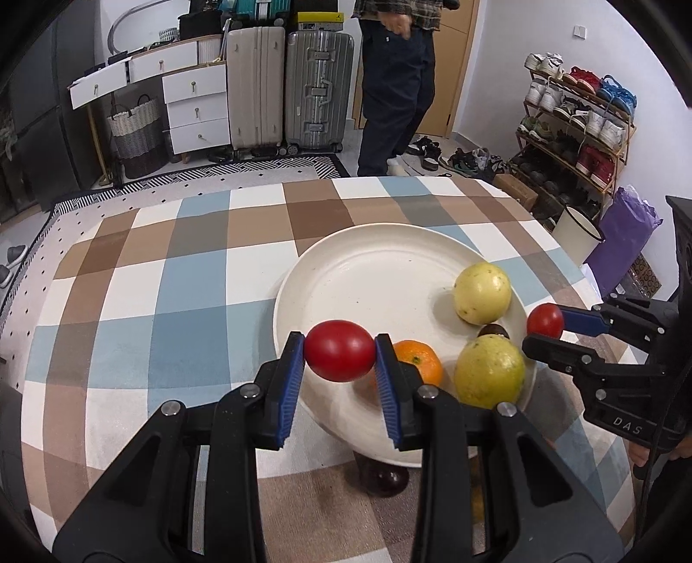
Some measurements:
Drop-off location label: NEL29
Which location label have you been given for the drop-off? The drop-off location label is NEL29.
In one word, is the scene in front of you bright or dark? Bright
camera to the red tomato near (340, 350) distance pls
In millimetres, please. 105 millimeters
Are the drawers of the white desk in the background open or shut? They are shut.
Is the spot at pixel (246, 149) in excess of 700 millimeters from the lens? (Y/N) Y
What is the distance between the camera and the checked tablecloth near (129, 303), in millimetres? 211 millimeters
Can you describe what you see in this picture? A gripper holds a small red tomato over a round plate of fruit on a checked tablecloth, with another gripper at the right and a person, suitcases and a shoe rack in the background.
